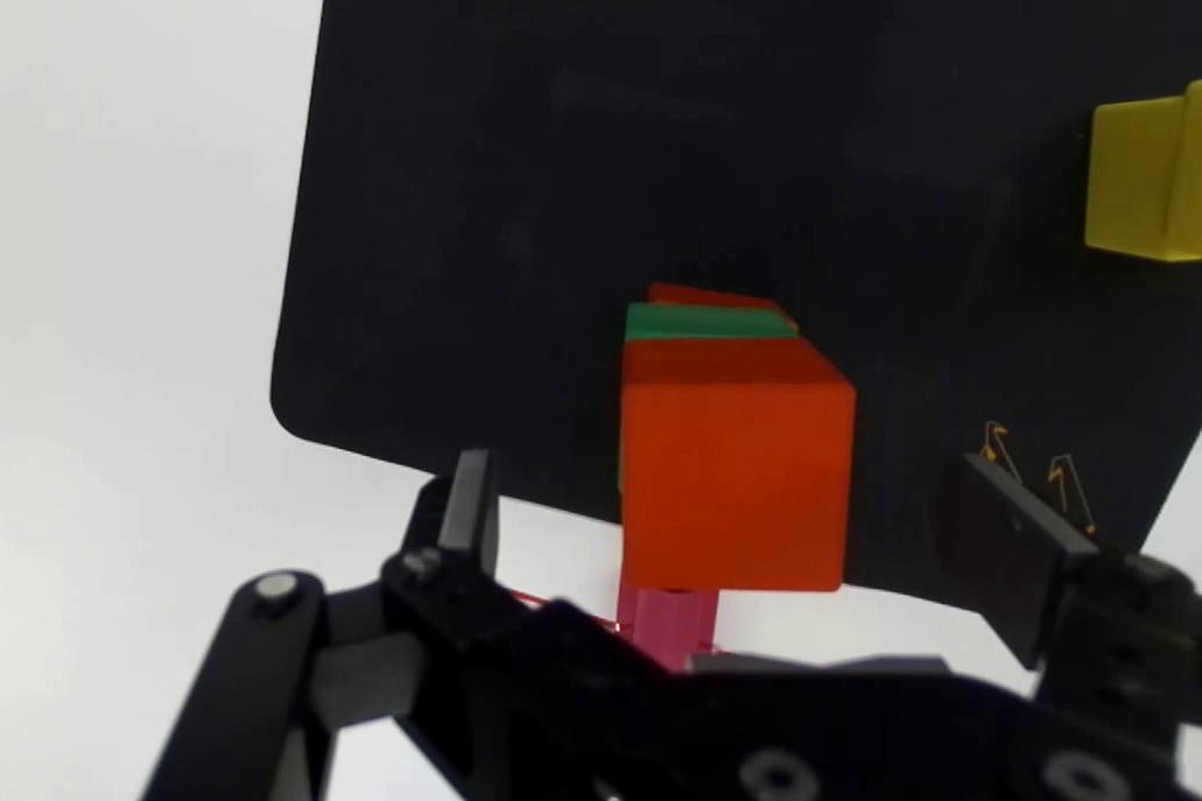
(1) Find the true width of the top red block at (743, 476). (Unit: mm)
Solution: I'd put it at 49 millimeters.
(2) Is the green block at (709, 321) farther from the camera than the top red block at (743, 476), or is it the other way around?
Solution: It would be the green block.
